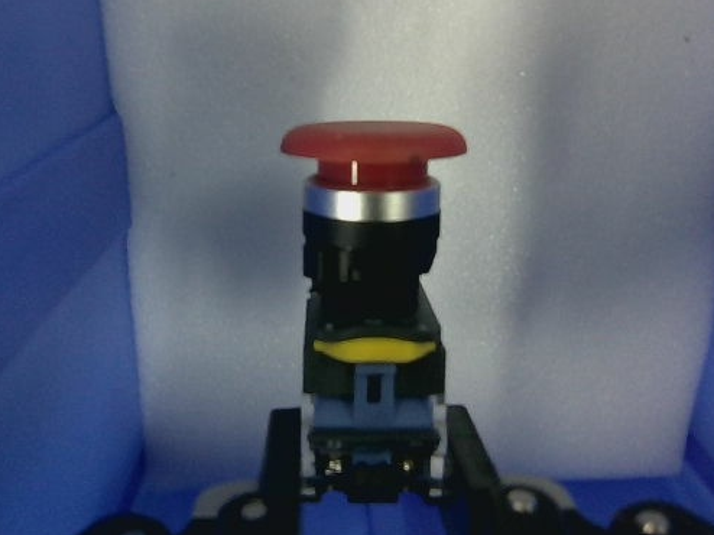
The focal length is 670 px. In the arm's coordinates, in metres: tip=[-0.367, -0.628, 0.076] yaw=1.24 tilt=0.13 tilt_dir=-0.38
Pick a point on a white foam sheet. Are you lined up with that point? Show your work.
White foam sheet: pixel (564, 10)
Going straight down, the gripper lands at: (367, 447)
Gap right in the picture ≈ 0.054 m
Gap up in the picture ≈ 0.100 m
Picture right, in the arm's axes = (cos(yaw), sin(yaw)) = (cos(1.24), sin(1.24)) = (0.325, 0.946)
Picture up, in the arm's axes = (-sin(yaw), cos(yaw)) = (-0.946, 0.325)
Move = gap right · picture right + gap up · picture up = 0.054 · (0.325, 0.946) + 0.100 · (-0.946, 0.325) = (-0.077, 0.084) m
Goal = tip + move = (-0.367, -0.628) + (-0.077, 0.084) = (-0.444, -0.544) m
Length of the move = √((-0.077)² + 0.084²) = 0.114 m
Lined up (within 0.02 m)? 0.114 ≥ 0.02, so no
